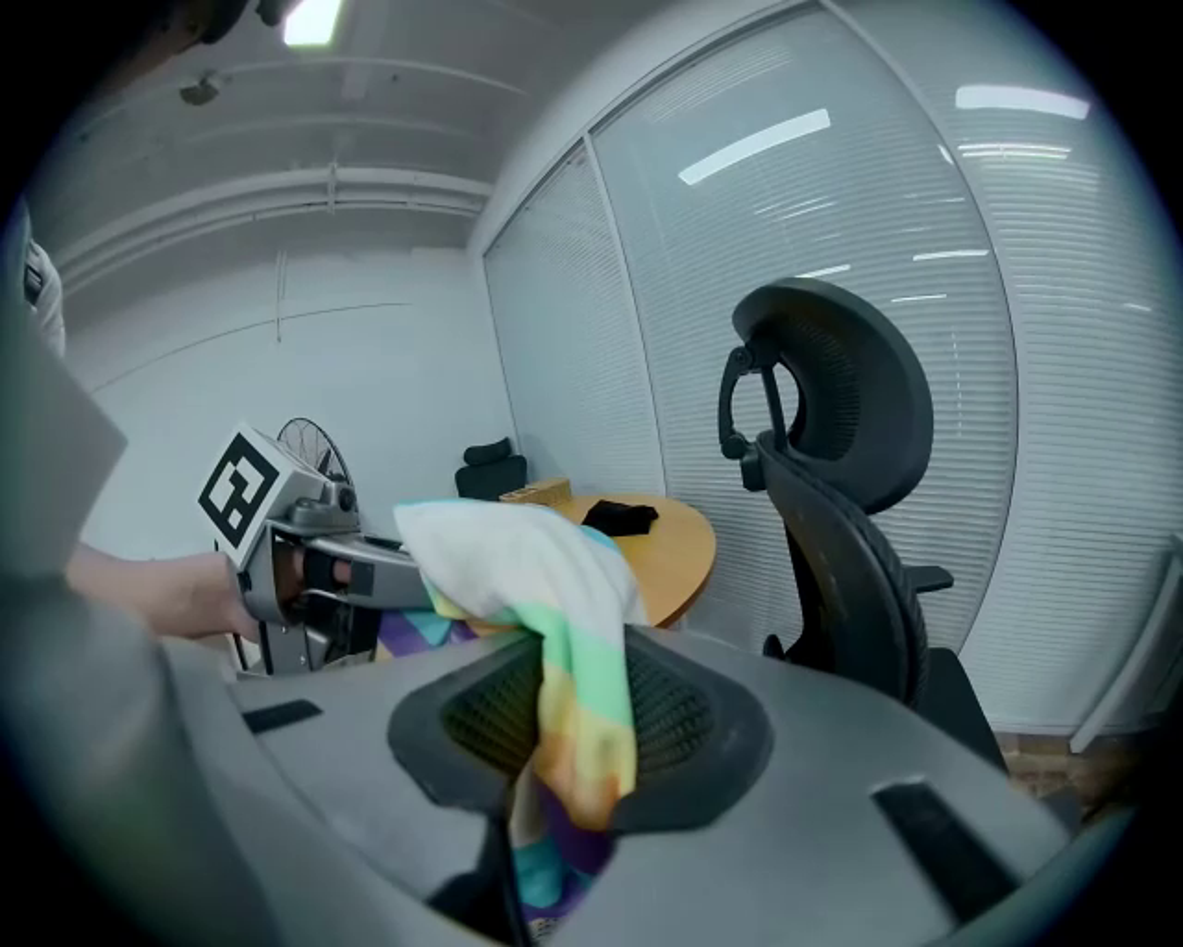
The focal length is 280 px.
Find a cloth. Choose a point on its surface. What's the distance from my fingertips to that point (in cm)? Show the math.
Where the fingertips would meet: at (575, 608), depth: about 10.7 cm
Cloth: at (610, 518), depth: about 78.1 cm
Ahead = object depth - fingertip depth = 78.1 - 10.7 = 67.4 cm
Right of the fingertips: about 5.9 cm
Down from the fingertips: about 6.4 cm
Total distance = sqrt(ahead^2 + right^2 + down^2) = sqrt(67.4^2 + 5.9^2 + 6.4^2) = 68.0 cm
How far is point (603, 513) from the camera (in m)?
0.803
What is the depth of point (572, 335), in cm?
118.8
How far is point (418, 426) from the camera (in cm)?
154.4
